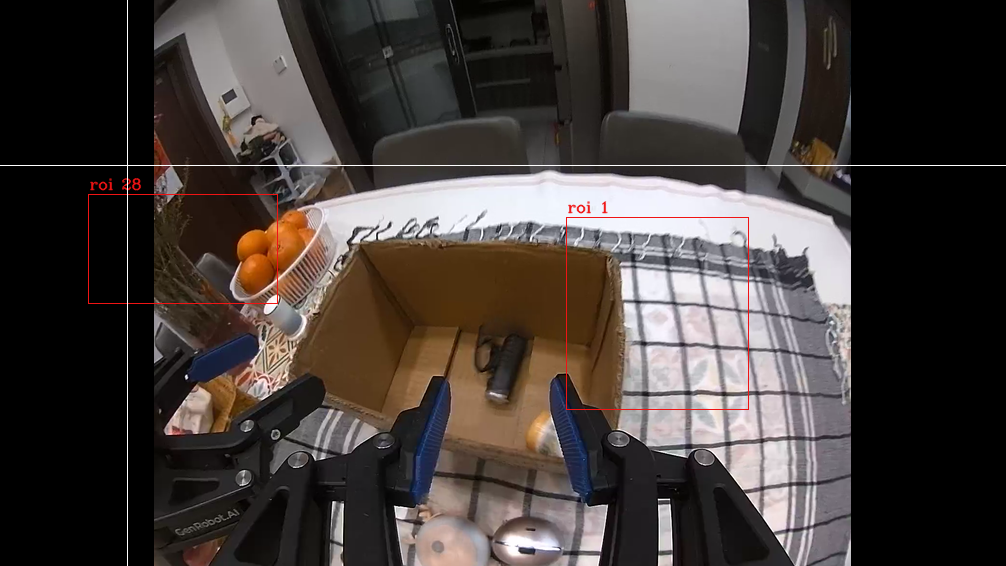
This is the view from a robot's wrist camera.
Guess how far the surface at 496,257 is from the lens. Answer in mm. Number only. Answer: 236
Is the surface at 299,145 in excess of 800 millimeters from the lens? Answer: yes
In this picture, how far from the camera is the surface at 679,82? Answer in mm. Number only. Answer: 907
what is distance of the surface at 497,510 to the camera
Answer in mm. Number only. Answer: 220
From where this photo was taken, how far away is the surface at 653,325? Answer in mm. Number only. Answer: 324
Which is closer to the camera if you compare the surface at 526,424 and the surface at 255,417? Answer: surface at 255,417
